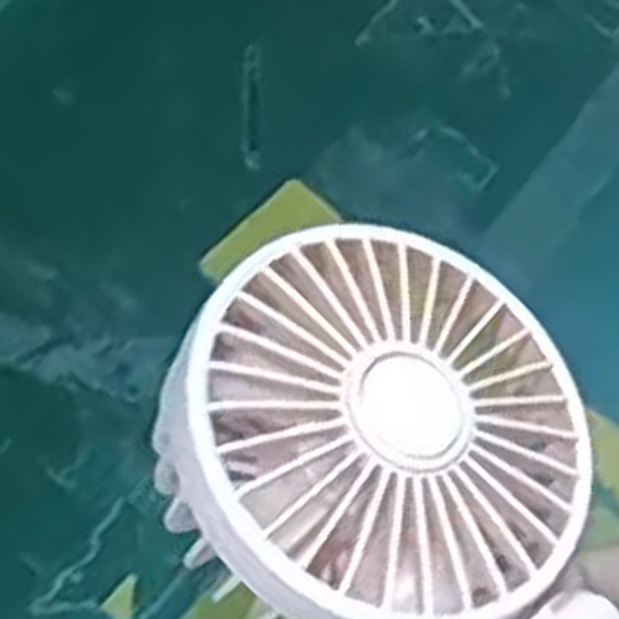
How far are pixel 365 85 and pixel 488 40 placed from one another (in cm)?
4.6

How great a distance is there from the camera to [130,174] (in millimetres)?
459

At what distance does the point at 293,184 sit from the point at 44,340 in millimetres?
94

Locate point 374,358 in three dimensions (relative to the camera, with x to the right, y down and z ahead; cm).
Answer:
(1.3, 1.0, 26.9)

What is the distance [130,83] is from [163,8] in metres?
0.03

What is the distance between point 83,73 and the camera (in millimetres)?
480

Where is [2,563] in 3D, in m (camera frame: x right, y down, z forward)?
(-0.088, 0.073, 0.397)

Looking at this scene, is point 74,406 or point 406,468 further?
point 74,406

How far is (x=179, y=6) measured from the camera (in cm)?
49.0

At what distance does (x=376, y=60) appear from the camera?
1.530 feet

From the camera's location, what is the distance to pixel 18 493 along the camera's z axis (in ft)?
1.33

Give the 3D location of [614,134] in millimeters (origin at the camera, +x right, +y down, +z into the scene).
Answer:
(100, -57, 443)

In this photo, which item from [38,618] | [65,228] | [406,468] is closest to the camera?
[406,468]

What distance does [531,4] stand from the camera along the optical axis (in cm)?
47.5

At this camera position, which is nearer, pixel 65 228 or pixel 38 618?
pixel 38 618

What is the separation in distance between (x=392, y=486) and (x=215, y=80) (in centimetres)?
24.4

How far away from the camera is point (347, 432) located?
26.0 centimetres

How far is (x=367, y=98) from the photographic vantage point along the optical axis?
460mm

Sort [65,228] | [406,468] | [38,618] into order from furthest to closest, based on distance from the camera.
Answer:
[65,228] → [38,618] → [406,468]

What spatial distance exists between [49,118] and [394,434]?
0.25 m

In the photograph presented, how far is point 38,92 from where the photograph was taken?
47.7 centimetres

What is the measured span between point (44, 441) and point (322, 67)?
157 millimetres
